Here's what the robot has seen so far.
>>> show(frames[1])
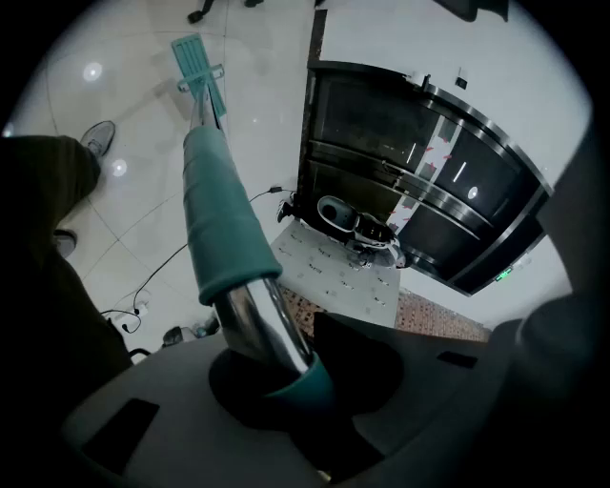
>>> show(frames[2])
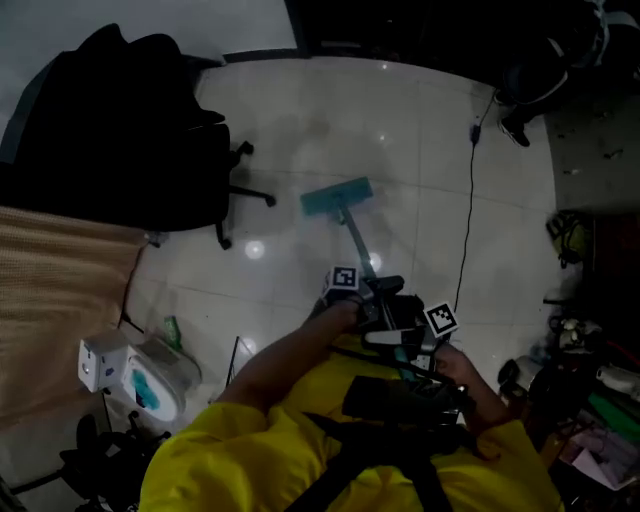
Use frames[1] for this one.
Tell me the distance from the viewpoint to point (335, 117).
The camera is 114 cm from point (335, 117).
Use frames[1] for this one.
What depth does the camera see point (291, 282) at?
Roughly 152 cm from the viewpoint.
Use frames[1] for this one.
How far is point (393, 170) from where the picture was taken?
Close to 124 cm.
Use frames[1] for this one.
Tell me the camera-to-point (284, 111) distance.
88 cm from the camera.
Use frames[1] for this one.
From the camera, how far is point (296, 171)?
The camera is 155 cm from point (296, 171).
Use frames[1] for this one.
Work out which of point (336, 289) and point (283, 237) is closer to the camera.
Point (336, 289), by the look of it.
